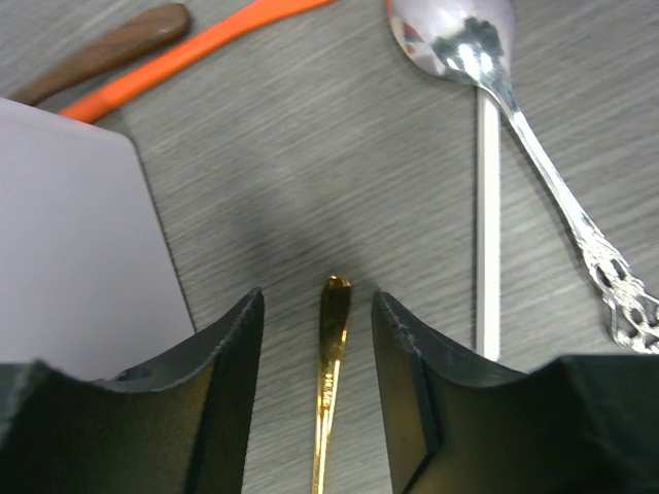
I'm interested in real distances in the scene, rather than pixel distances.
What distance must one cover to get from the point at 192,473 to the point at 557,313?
0.132 m

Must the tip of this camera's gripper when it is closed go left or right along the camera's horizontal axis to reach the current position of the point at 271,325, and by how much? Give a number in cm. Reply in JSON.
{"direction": "left", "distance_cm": 2.0}

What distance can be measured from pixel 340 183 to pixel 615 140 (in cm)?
9.5

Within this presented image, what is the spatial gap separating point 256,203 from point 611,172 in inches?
4.94

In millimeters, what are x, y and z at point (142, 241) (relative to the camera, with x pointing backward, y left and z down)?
(-143, 67, -3)

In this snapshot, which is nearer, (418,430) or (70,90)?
(418,430)

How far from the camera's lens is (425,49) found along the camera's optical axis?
13.2 cm

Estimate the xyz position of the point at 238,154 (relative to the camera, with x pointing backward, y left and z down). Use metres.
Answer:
(-0.152, 0.035, -0.035)

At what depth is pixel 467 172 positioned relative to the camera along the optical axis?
0.469ft

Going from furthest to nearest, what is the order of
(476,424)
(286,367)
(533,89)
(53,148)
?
(286,367) > (533,89) > (53,148) > (476,424)

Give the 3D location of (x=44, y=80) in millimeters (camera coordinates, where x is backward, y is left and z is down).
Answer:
(-151, 108, -64)

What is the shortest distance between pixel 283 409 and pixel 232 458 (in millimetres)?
69

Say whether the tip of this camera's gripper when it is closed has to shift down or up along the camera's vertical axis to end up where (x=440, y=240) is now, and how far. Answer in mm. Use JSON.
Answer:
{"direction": "up", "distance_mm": 21}

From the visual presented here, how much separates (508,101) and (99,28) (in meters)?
0.153

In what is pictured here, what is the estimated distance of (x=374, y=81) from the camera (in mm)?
143

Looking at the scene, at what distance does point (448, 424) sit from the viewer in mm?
62

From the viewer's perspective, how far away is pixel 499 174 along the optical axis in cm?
14.1

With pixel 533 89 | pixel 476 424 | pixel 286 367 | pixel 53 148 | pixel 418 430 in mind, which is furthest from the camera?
pixel 286 367

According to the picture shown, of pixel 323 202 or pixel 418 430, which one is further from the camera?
pixel 323 202

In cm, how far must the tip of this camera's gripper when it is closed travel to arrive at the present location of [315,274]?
1.0

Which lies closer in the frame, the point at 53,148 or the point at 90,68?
the point at 53,148

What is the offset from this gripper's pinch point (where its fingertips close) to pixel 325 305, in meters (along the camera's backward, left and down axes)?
(-0.004, -0.002, 0.003)

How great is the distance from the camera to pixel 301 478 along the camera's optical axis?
16.6 cm

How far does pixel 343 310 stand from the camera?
153 millimetres

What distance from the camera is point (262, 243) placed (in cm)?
15.5

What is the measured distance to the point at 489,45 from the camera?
0.427 feet

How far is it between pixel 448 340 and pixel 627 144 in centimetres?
10.0
